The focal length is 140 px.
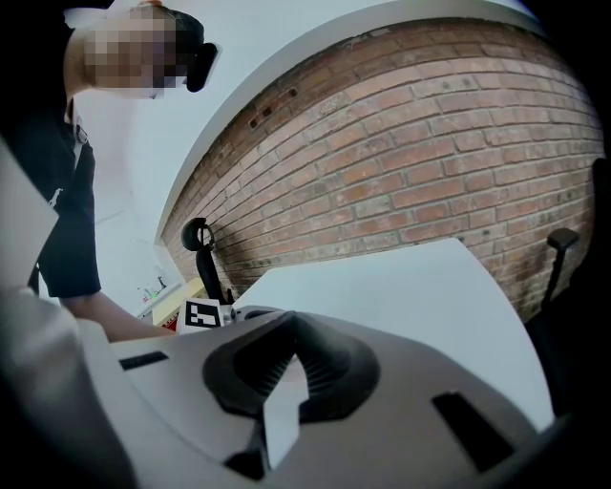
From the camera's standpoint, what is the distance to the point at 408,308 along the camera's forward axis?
0.240 metres

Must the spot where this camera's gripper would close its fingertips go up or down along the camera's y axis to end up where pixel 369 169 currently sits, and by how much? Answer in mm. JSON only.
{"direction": "up", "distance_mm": 271}

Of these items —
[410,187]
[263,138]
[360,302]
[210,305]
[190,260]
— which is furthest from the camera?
[190,260]

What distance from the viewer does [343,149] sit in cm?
38.2

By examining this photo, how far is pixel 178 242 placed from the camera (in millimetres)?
1221

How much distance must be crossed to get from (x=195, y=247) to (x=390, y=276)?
800 millimetres

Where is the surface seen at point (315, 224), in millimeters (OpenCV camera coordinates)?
(40, -70, 531)

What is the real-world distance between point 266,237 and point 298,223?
0.188 metres

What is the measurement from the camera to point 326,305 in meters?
0.363

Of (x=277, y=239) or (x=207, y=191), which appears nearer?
(x=277, y=239)

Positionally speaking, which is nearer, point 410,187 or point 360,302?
point 360,302

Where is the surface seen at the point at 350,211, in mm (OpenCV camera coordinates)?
(151, -105, 456)

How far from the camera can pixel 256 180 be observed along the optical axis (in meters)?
0.551

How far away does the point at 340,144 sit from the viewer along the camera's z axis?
37.8cm

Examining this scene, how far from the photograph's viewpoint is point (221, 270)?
998mm

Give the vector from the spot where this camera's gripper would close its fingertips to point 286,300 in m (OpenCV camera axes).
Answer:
(-0.051, 0.131, 0.343)

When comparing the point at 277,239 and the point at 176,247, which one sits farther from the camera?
the point at 176,247

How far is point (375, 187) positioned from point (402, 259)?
227 mm

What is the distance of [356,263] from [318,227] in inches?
7.32

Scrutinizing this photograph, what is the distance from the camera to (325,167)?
428 millimetres

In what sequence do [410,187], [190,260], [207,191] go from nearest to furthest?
[410,187]
[207,191]
[190,260]

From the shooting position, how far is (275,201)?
1.834 ft

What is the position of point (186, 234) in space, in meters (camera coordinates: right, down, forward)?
(-0.546, -0.043, 0.561)

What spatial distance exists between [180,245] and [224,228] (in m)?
0.938

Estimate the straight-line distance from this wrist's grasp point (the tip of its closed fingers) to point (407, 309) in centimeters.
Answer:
25.9

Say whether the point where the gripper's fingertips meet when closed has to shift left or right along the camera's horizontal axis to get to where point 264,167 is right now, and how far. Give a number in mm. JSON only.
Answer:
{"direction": "left", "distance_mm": 146}

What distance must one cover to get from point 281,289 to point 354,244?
1.037 feet
